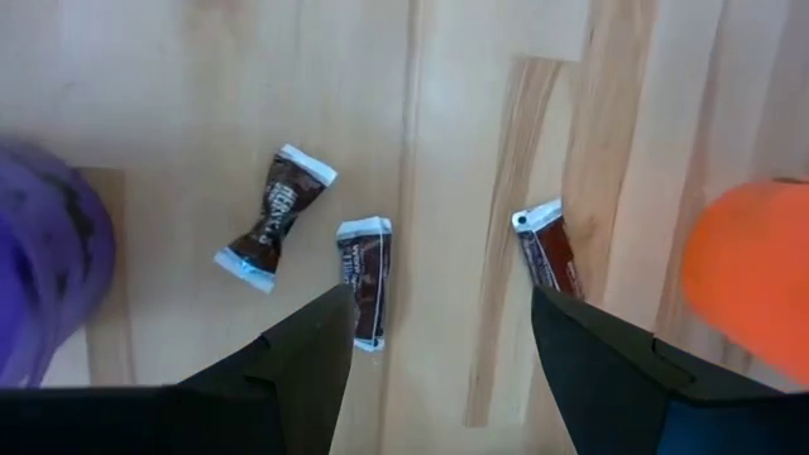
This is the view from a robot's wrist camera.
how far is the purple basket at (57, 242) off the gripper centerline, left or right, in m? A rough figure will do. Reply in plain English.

Should be 0.14 m left.

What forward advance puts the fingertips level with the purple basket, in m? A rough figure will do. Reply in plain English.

0.05 m forward.

